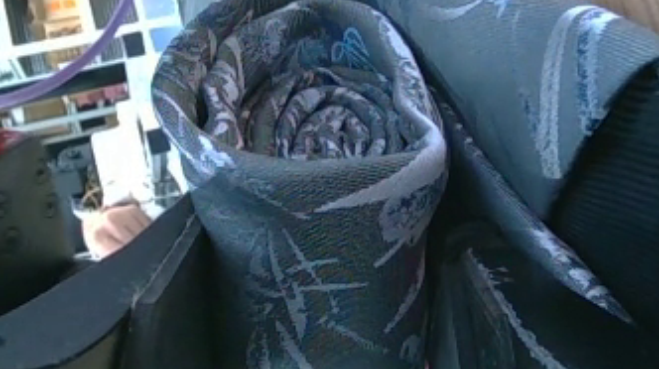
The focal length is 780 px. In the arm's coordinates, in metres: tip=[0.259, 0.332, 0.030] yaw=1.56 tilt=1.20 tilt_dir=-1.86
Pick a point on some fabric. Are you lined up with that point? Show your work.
Fabric: pixel (318, 100)
Spot straight below the gripper: (444, 173)
Error right in the picture: about -0.002 m
Error up in the picture: about 0.022 m
Picture right, in the arm's axes = (cos(yaw), sin(yaw)) = (cos(1.56), sin(1.56)) = (0.011, 1.000)
Picture up, in the arm's axes = (-sin(yaw), cos(yaw)) = (-1.000, 0.011)
Move = error right * picture right + error up * picture up = -0.002 * (0.011, 1.000) + 0.022 * (-1.000, 0.011) = (-0.022, -0.002) m
Goal = tip + move = (0.259, 0.332) + (-0.022, -0.002) = (0.237, 0.330) m
Length of the move = sqrt((-0.022)^2 + (-0.002)^2) = 0.022 m
Lined up (within 0.02 m)? 0.022 >= 0.02, so no
